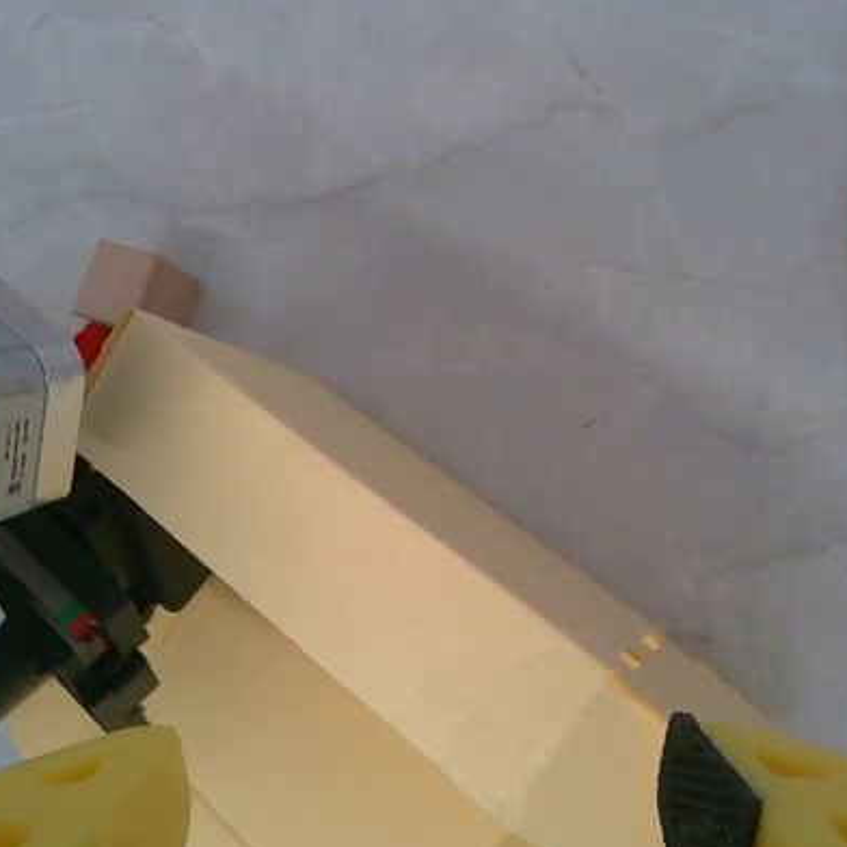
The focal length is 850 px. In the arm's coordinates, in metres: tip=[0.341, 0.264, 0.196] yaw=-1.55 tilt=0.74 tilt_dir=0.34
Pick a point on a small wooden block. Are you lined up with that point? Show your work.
Small wooden block: pixel (128, 277)
Spot straight below the gripper: (538, 716)
Error right in the image ≈ -0.156 m
Error up in the image ≈ 0.148 m
Image right, in the arm's axes = (cos(yaw), sin(yaw)) = (cos(-1.55), sin(-1.55)) = (0.021, -1.000)
Image up, in the arm's axes = (-sin(yaw), cos(yaw)) = (1.000, 0.021)
Move = error right * image right + error up * image up = -0.156 * (0.021, -1.000) + 0.148 * (1.000, 0.021) = (0.145, 0.159) m
New position = tip + move = (0.341, 0.264) + (0.145, 0.159) = (0.486, 0.423) m
Length of the move = sqrt(0.145^2 + 0.159^2) = 0.215 m
Lined up (within 0.02 m)? 0.215 >= 0.02, so no
